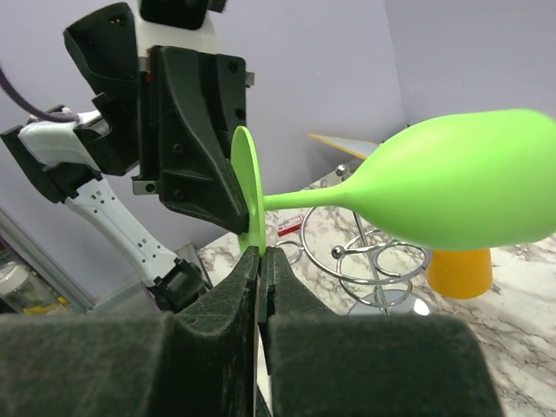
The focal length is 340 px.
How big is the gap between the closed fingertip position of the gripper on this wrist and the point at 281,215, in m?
0.726

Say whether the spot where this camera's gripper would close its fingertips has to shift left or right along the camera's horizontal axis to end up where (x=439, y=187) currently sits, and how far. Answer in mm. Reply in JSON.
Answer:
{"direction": "right", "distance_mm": 81}

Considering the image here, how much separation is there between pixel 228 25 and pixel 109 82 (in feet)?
1.886

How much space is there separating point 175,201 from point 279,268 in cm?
13.4

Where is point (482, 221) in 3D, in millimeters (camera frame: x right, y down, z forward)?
(95, 5, 159)

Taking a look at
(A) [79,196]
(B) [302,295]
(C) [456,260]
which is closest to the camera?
(B) [302,295]

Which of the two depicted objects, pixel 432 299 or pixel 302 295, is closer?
pixel 302 295

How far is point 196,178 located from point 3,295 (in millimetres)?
874

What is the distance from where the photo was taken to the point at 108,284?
0.871 m

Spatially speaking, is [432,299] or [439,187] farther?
[432,299]

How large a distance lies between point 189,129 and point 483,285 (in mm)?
409

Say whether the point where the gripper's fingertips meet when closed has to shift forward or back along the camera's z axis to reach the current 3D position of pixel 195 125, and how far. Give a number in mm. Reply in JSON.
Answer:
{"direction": "forward", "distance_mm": 50}

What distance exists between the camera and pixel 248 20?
769 mm

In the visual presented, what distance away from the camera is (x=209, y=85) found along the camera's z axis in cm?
22.0

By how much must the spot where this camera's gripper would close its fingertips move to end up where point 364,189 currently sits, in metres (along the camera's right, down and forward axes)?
(0.050, -0.029, 0.025)

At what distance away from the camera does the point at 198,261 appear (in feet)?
2.753

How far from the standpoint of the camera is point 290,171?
958mm

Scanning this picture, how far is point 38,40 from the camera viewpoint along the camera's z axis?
624 mm

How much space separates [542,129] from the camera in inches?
6.53

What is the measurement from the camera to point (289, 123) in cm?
90.5

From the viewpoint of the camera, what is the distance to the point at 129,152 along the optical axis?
329 millimetres

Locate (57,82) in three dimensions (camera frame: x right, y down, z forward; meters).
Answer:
(-0.433, -0.250, 0.659)

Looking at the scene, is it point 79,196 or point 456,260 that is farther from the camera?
point 79,196

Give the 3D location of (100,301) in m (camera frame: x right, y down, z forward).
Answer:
(-0.450, 0.228, 0.852)

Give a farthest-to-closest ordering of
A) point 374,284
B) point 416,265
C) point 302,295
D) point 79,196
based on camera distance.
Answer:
point 416,265
point 79,196
point 374,284
point 302,295

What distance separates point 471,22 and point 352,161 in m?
0.418

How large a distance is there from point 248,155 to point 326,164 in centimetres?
85.7
